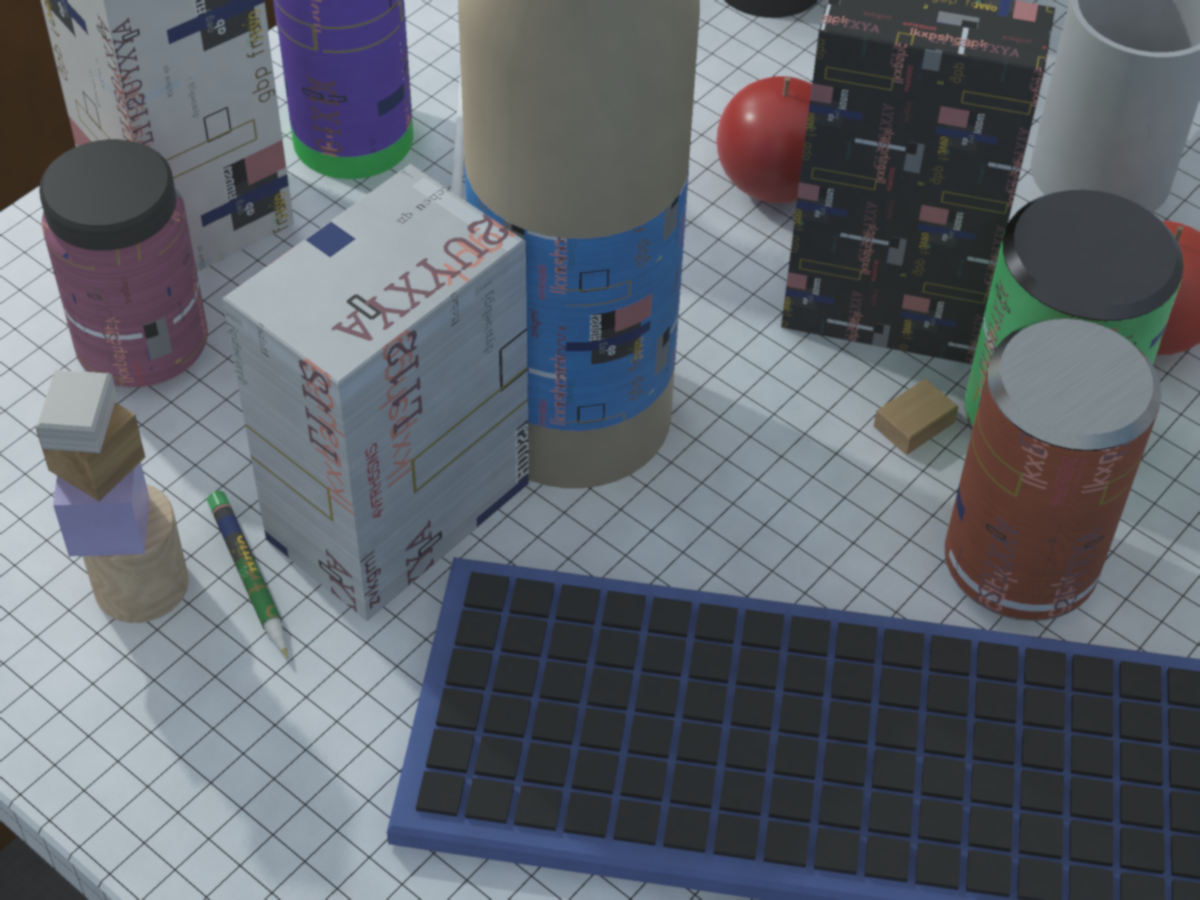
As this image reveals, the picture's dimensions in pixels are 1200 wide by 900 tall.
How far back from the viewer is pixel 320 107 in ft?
3.267

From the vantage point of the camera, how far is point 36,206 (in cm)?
101.5

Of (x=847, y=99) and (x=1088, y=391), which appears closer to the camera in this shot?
(x=1088, y=391)

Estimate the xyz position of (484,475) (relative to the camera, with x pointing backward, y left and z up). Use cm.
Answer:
(-87.6, 4.8, -1.1)

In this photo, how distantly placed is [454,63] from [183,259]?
0.241 m

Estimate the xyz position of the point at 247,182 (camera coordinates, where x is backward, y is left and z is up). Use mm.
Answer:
(-971, 163, 124)

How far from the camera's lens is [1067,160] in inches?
39.58

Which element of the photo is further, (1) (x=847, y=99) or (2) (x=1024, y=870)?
(1) (x=847, y=99)

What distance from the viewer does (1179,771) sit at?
81.1 cm

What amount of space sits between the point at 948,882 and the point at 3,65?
0.764 meters

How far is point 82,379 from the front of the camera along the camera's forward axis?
78.8 centimetres

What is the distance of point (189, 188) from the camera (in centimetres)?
94.9

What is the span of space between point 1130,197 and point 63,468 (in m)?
0.522

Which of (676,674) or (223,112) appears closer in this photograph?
(676,674)

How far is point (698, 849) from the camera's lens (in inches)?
30.98

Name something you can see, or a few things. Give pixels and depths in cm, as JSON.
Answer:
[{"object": "pen", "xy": [247, 568], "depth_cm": 87.3}, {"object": "jar", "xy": [123, 262], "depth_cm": 87.6}]

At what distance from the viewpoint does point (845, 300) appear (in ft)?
3.114

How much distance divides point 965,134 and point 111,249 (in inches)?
14.03
